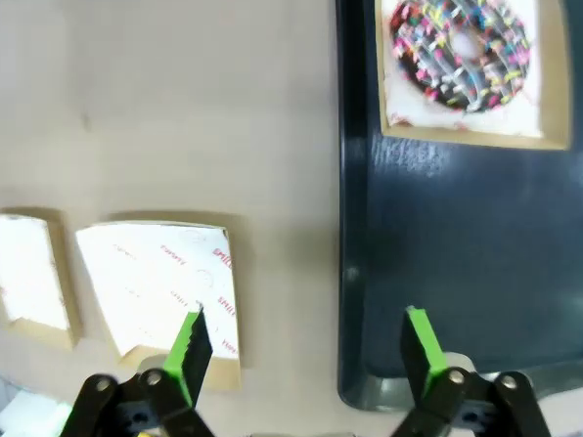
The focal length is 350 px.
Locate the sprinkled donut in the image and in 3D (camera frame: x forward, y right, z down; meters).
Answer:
(464, 39), at (0.176, 0.103, -0.107)

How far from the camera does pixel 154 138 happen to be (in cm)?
26.7

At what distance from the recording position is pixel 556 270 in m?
0.236

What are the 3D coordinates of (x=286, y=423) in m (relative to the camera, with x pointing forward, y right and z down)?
(0.316, -0.006, 0.206)

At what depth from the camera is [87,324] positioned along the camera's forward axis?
32.6 cm

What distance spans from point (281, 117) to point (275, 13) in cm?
8.1

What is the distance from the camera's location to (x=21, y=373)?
381 mm

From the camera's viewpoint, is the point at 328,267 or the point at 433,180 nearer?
the point at 433,180

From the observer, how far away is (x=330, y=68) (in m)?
0.236

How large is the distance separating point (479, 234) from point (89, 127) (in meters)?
0.336

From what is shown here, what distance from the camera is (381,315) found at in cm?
26.6

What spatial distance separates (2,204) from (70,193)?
0.128 m

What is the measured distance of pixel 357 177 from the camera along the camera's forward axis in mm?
238

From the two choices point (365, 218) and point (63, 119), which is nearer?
point (365, 218)

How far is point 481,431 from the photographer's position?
0.272ft

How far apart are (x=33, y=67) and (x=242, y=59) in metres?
0.232

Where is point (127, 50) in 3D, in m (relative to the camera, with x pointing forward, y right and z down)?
(0.254, -0.138, -0.142)

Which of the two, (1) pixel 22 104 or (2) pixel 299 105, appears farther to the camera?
(1) pixel 22 104
